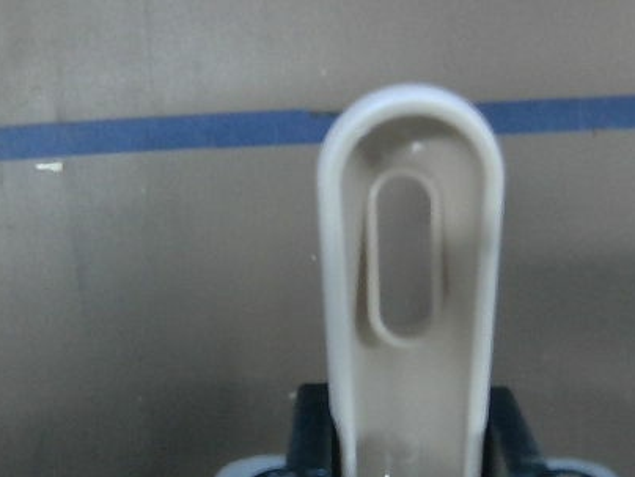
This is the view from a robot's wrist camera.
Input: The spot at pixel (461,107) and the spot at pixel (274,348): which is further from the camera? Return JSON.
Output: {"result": "spot at pixel (274,348)"}
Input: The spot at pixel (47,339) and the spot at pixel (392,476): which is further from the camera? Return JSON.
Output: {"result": "spot at pixel (47,339)"}
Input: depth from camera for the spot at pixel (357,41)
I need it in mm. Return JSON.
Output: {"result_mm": 214}
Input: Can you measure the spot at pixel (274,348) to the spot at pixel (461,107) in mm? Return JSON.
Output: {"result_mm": 101}
